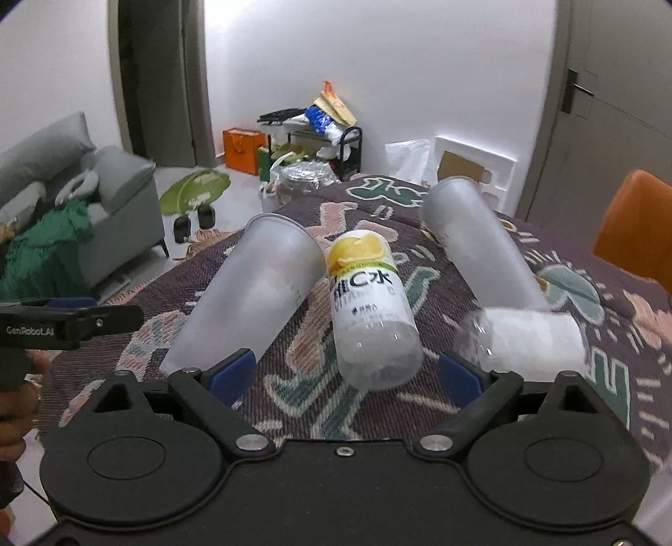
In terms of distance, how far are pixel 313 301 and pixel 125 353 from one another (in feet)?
0.638

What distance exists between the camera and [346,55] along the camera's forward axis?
1.528 meters

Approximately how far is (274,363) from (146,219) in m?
1.444

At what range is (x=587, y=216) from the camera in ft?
4.094

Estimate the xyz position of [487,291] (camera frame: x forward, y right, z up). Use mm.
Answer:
(283, 139, -12)

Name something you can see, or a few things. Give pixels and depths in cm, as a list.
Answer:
- labelled bottle (370, 311): 21.6 cm

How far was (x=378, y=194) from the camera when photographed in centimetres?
48.5

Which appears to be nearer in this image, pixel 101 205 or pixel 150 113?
pixel 101 205

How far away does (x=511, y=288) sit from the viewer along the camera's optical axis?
0.251 metres

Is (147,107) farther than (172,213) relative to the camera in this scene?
Yes

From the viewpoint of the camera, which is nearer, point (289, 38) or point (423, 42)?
point (423, 42)

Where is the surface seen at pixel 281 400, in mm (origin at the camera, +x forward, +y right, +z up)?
(222, -48, -92)

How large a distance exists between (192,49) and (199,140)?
2.790 feet

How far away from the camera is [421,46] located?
128.2 centimetres

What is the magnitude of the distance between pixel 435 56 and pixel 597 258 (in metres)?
1.439

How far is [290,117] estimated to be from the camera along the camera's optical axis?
178.9 cm

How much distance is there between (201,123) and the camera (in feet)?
7.374

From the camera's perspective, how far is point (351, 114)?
68.72 inches
